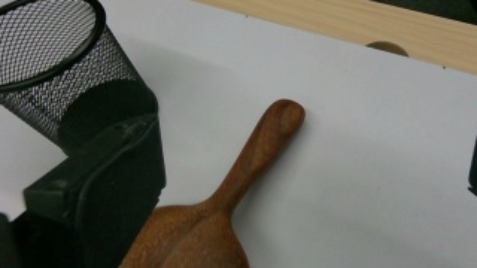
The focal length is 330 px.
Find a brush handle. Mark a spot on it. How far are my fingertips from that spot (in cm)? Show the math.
Where the fingertips would meet: pixel (312, 124), depth: about 11.2 cm
Brush handle: pixel (279, 124), depth: about 23.4 cm
Ahead = object depth - fingertip depth = 23.4 - 11.2 = 12.2 cm
Right of the fingertips: about -1.4 cm
Down from the fingertips: about 0.7 cm
Distance = sqrt(ahead^2 + right^2 + down^2) = sqrt(12.2^2 + (-1.4)^2 + 0.7^2) = 12.3 cm
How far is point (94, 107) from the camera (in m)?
0.218
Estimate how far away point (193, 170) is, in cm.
24.2
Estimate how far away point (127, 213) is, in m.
0.070
